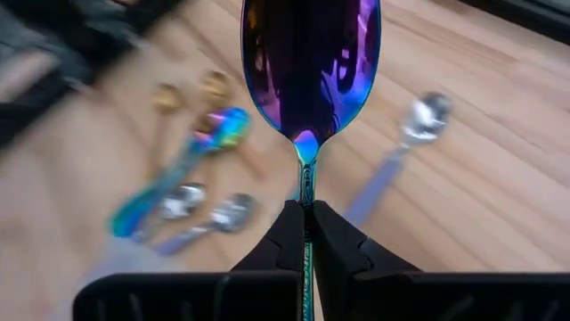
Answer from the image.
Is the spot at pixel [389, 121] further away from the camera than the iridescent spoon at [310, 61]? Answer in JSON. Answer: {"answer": true}
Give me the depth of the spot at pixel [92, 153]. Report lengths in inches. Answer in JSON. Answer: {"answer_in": 15.2}
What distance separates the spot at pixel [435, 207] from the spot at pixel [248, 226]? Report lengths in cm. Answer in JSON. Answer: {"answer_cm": 17.4}
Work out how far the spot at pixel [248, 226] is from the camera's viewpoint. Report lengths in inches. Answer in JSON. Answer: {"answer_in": 11.4}
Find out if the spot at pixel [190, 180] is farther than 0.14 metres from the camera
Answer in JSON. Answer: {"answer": true}
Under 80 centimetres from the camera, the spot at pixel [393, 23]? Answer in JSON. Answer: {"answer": true}
